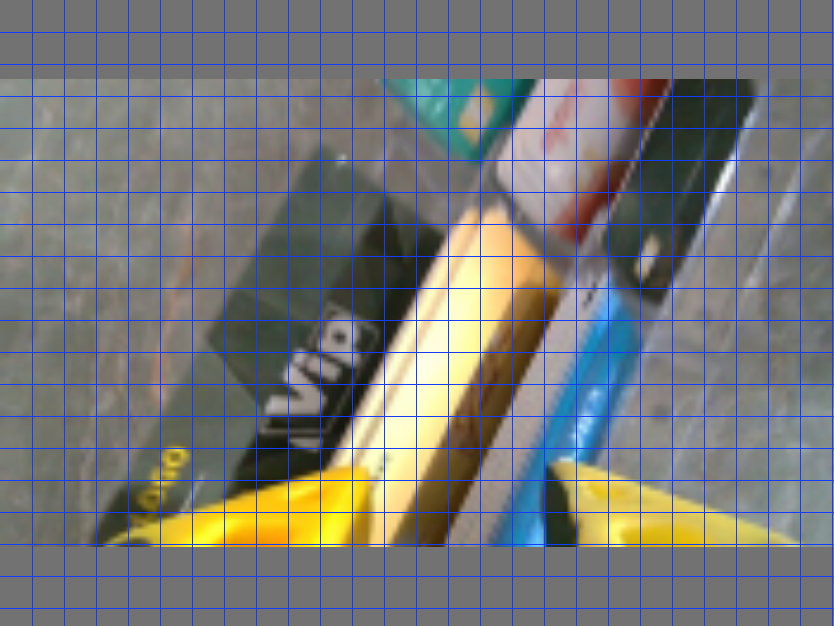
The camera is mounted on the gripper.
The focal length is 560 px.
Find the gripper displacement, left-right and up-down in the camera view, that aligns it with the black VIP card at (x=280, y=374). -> 1.3 inches to the left and 0.3 inches up, roughly.
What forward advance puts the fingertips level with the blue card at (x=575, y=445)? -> About 1.6 inches.
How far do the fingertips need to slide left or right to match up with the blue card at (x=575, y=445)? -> From here, 1.3 inches to the right.
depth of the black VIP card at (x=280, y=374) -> Somewhere near 4.4 inches.
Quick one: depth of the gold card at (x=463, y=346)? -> The gold card at (x=463, y=346) sits about 4.8 inches away.
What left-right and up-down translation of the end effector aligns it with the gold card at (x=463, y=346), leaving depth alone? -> Shift it 0.1 inches to the right and 0.3 inches up.
